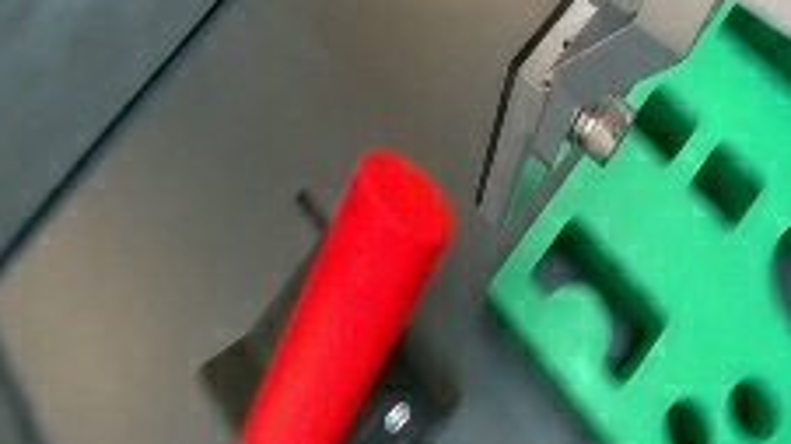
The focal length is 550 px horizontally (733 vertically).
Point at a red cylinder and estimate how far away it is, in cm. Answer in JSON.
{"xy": [390, 232], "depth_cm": 23.7}
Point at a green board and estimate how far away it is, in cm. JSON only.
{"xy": [659, 288], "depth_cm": 28.5}
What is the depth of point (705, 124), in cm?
30.1
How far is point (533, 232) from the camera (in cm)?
30.4
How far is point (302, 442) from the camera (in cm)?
28.2
